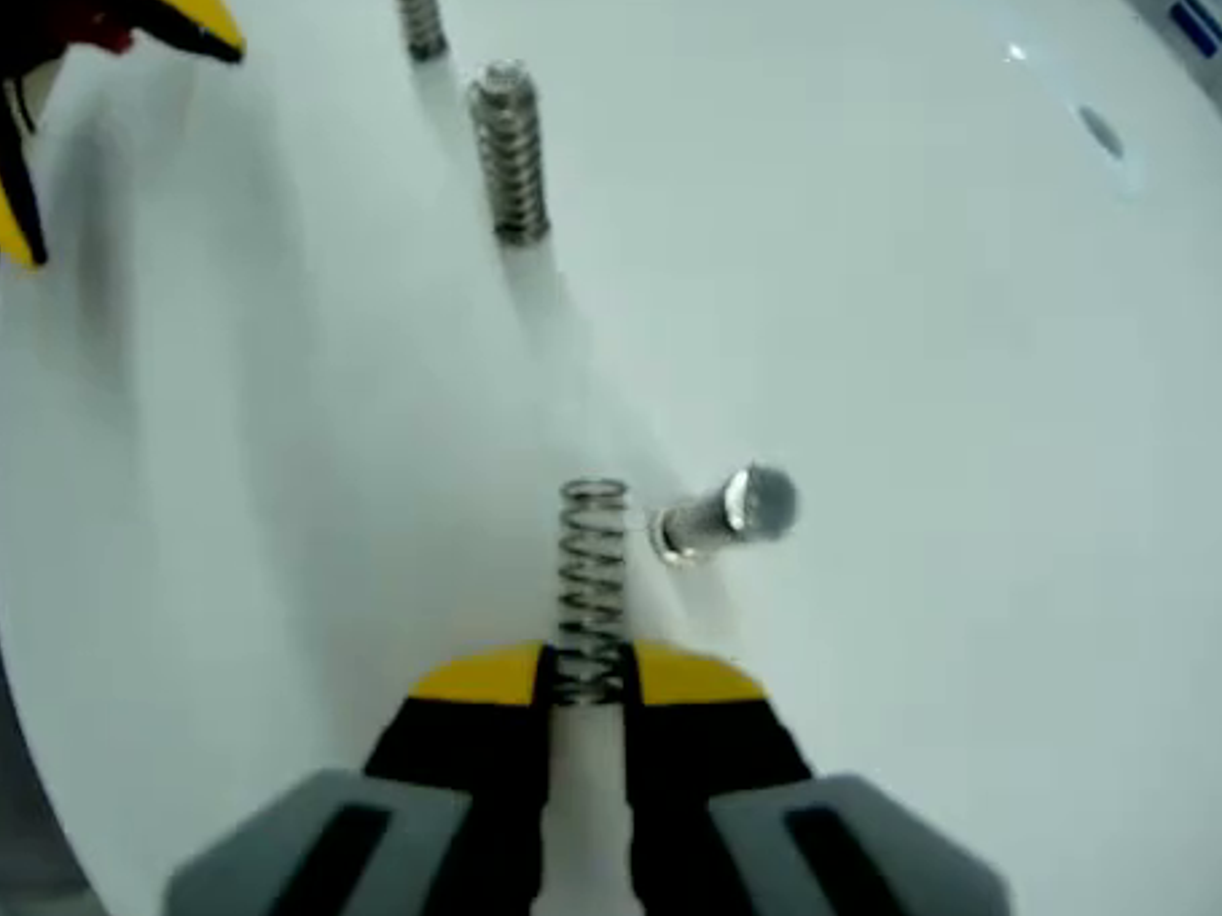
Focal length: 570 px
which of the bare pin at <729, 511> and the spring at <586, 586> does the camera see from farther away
The spring.

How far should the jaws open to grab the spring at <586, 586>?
1.5 centimetres.

